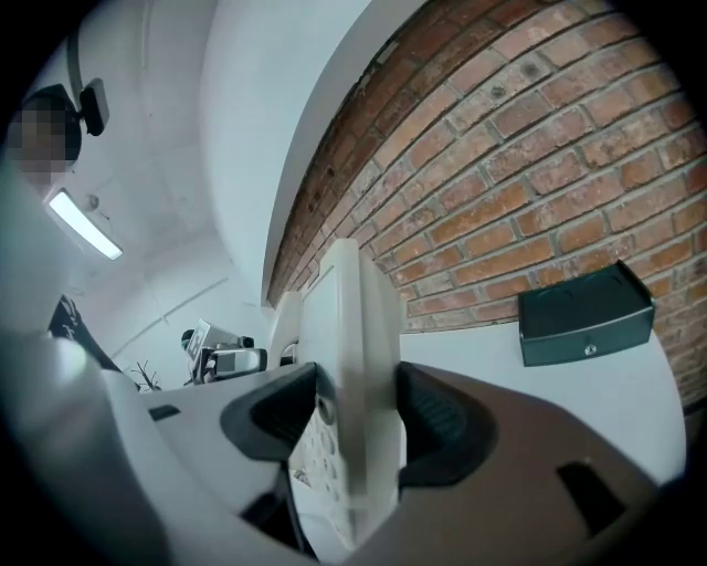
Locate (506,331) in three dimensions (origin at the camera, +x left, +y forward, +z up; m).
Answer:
(-0.371, 0.321, -0.120)

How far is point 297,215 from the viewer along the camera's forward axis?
0.744 m

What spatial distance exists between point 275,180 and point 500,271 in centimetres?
68.5

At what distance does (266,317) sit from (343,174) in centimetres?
280.8

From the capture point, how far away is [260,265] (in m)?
1.149

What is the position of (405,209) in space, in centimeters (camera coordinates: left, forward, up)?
(-12.8, 39.8, 18.8)

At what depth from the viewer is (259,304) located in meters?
2.515

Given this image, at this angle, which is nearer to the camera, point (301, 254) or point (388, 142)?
point (388, 142)

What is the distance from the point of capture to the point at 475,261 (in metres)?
0.340

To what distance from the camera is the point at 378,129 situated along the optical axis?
0.326 meters

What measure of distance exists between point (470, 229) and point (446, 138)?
198 mm

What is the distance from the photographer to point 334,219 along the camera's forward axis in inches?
23.45

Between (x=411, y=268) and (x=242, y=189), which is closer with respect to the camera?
(x=411, y=268)

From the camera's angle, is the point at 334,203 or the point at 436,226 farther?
the point at 334,203

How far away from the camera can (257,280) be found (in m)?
1.520

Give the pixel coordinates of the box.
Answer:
[586,315]

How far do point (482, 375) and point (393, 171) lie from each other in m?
0.523

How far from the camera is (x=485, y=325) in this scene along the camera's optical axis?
0.386 meters
